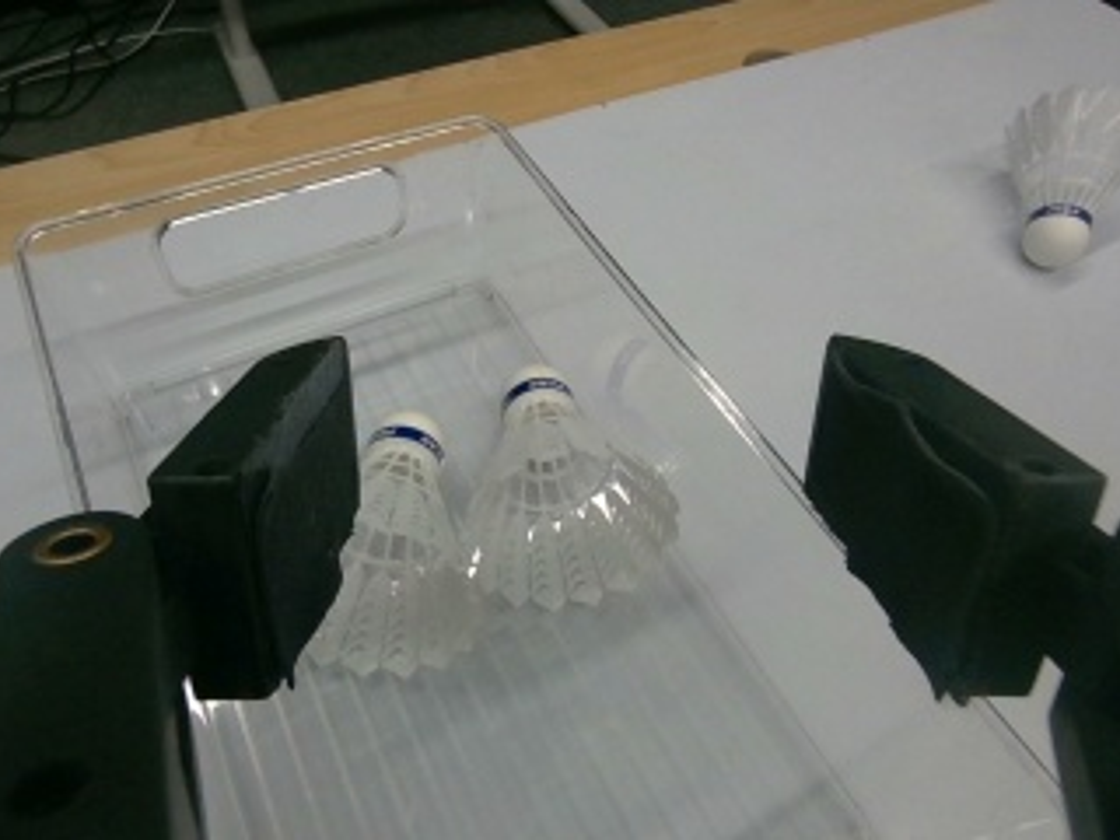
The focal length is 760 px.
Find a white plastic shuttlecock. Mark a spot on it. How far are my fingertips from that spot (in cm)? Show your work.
Where the fingertips would meet: at (565, 387), depth ~ 10.8 cm
White plastic shuttlecock: at (1079, 134), depth ~ 35.2 cm
Ahead = object depth - fingertip depth = 35.2 - 10.8 = 24.4 cm
Right of the fingertips ~ 25.1 cm
Down from the fingertips ~ -12.9 cm
Distance = sqrt(ahead**2 + right**2 + down**2) = sqrt(24.4**2 + 25.1**2 + (-12.9)**2) = 37.3 cm
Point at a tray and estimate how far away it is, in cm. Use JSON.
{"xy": [607, 726], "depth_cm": 22.2}
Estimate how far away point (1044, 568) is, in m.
0.075
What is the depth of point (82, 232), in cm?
22.6
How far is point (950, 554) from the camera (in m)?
0.080
